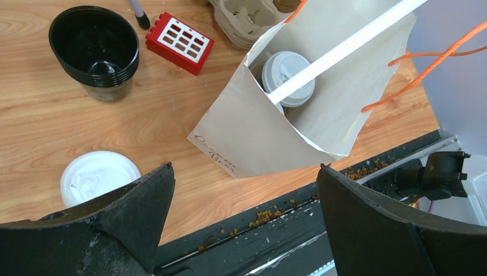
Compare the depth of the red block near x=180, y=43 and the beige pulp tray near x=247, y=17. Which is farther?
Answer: beige pulp tray
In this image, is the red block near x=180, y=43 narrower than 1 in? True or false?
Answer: false
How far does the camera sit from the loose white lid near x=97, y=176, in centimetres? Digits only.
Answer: 32.5
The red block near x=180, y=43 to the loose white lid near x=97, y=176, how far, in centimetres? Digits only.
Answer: 24.4
